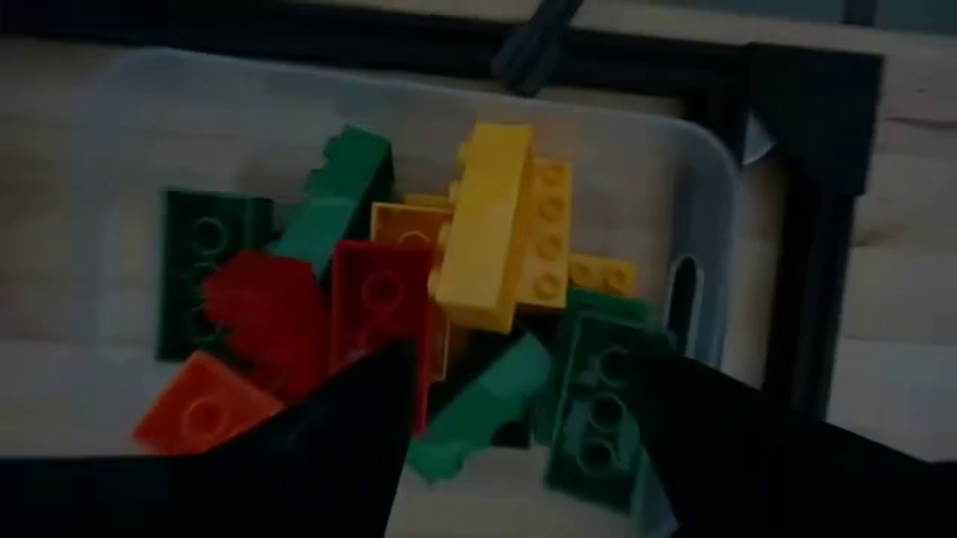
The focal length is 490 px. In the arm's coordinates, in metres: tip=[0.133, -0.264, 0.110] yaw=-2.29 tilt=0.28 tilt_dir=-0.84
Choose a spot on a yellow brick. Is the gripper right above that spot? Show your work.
Yellow brick: at (543, 286)
Where the gripper would land: (511, 317)
Gap right in the picture ~ 0.014 m
Gap up in the picture ~ 0.007 m
Picture right, in the arm's axes = (cos(yaw), sin(yaw)) = (cos(-2.29), sin(-2.29)) = (-0.659, -0.752)
Picture up, in the arm's axes = (-sin(yaw), cos(yaw)) = (0.752, -0.659)
Move = gap right * picture right + gap up * picture up = 0.014 * (-0.659, -0.752) + 0.007 * (0.752, -0.659) = (-0.004, -0.015) m
Target = tip + move = (0.133, -0.264) + (-0.004, -0.015) = (0.129, -0.279) m
Length of the move = sqrt((-0.004)**2 + (-0.015)**2) = 0.016 m
Lined up (within 0.02 m)? 0.016 < 0.02, so yes
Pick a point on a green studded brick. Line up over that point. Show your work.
Green studded brick: at (217, 223)
Where the gripper would land: (511, 317)
Gap right in the picture ~ -0.103 m
Gap up in the picture ~ 0.030 m
Picture right, in the arm's axes = (cos(yaw), sin(yaw)) = (cos(-2.29), sin(-2.29)) = (-0.659, -0.752)
Picture up, in the arm's axes = (-sin(yaw), cos(yaw)) = (0.752, -0.659)
Move = gap right * picture right + gap up * picture up = -0.103 * (-0.659, -0.752) + 0.030 * (0.752, -0.659) = (0.090, 0.058) m
Target = tip + move = (0.133, -0.264) + (0.090, 0.058) = (0.223, -0.206) m
Length of the move = sqrt(0.090**2 + 0.058**2) = 0.107 m
Lined up to begin with (within 0.02 m)? 0.107 >= 0.02, so no
